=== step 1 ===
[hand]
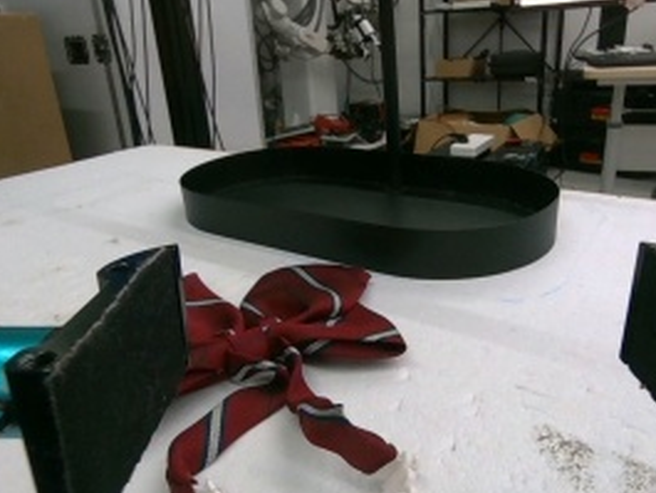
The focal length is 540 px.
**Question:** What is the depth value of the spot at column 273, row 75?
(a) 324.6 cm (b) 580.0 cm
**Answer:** (a)

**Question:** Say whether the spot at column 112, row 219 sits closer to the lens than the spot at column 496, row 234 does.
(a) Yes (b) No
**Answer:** (b)

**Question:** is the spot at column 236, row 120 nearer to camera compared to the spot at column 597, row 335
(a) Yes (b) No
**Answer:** (b)

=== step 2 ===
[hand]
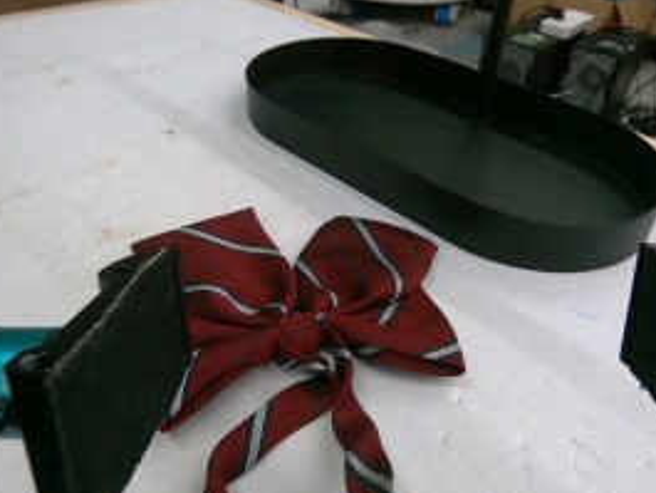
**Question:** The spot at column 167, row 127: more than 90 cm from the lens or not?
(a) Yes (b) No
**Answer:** (b)

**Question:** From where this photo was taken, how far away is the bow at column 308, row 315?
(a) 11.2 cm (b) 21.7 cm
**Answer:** (b)

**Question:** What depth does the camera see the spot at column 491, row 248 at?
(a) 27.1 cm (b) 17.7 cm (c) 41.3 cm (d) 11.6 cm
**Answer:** (a)

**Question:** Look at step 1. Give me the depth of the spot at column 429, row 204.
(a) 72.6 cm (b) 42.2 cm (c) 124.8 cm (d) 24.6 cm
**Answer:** (b)

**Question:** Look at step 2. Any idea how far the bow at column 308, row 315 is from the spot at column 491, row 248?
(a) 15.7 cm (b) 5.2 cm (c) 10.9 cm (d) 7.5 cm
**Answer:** (c)

